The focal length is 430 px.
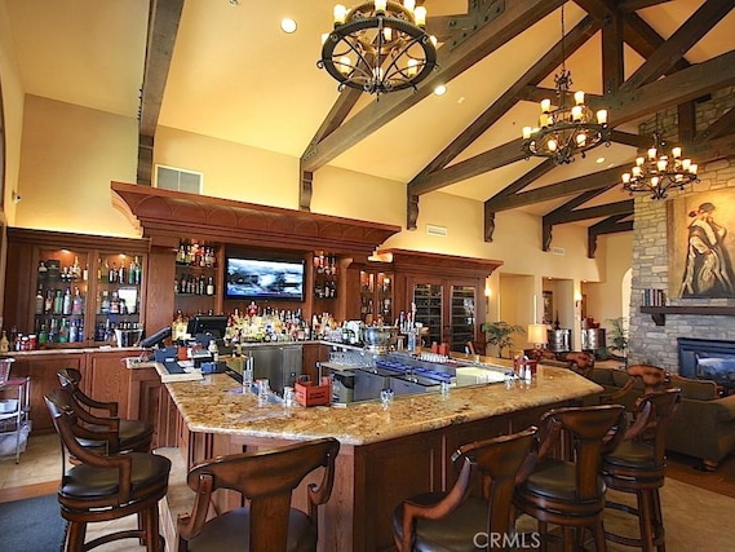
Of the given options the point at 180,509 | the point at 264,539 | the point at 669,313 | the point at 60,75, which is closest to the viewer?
the point at 264,539

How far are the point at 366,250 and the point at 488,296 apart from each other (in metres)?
4.18

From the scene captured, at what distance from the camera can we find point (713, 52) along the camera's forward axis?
651 centimetres

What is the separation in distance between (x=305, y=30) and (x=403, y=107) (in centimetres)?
159

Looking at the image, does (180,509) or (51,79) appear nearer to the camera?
(180,509)

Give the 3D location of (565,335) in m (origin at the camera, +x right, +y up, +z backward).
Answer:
(5.66, -1.70, -12.18)

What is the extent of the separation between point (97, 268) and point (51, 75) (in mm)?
2527

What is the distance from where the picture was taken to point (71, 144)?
6057 mm

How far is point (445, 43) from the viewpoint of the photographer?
4759 mm

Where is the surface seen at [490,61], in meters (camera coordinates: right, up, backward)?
(1.95, 3.39, -6.76)

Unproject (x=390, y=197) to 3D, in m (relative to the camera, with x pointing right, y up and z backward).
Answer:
(0.50, 1.67, -9.13)

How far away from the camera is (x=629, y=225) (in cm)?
1227

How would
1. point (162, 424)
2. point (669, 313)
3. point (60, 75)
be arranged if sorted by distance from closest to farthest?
point (162, 424), point (60, 75), point (669, 313)

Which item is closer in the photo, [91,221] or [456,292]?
[91,221]

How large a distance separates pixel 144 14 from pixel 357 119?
2792mm

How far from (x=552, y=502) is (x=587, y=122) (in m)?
3.64

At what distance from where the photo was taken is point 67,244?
229 inches

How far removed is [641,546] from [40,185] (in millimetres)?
7353

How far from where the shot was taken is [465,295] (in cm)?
962

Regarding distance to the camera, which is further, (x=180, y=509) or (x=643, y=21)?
(x=643, y=21)

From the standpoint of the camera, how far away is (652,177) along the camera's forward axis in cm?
595

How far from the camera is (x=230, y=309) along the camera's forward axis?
6892 mm

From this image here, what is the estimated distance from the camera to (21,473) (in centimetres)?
415
